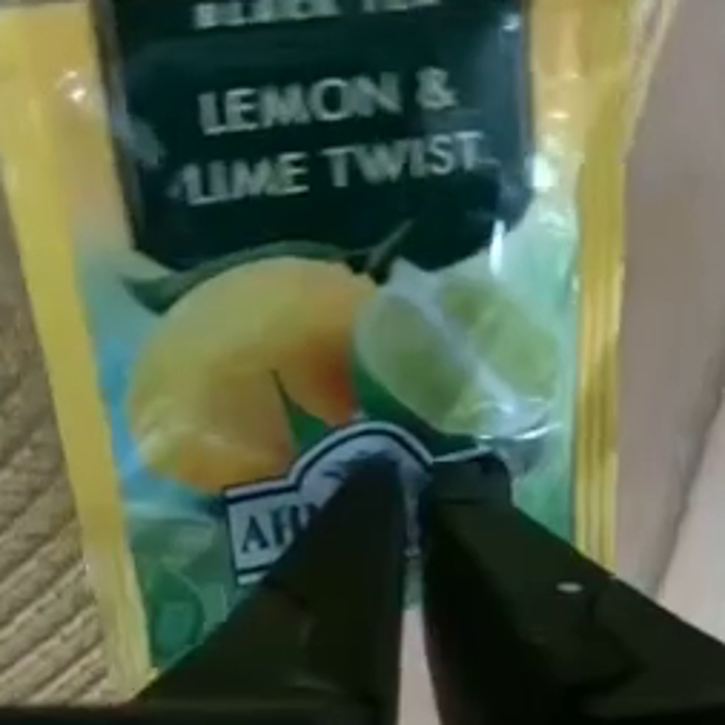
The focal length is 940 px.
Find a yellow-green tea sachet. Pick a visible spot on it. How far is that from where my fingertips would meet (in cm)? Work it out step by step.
Where the fingertips would meet: pixel (426, 509), depth: about 10.9 cm
Yellow-green tea sachet: pixel (313, 156), depth: about 9.4 cm
Forward = object depth - fingertip depth = 9.4 - 10.9 = -1.5 cm
Right of the fingertips: about -1.3 cm
Down from the fingertips: about -3.8 cm
Straight-line distance = sqrt(forward^2 + right^2 + down^2) = sqrt((-1.5)^2 + (-1.3)^2 + (-3.8)^2) = 4.3 cm
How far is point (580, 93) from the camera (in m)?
0.10
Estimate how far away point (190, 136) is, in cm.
9.3
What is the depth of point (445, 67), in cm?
9.4
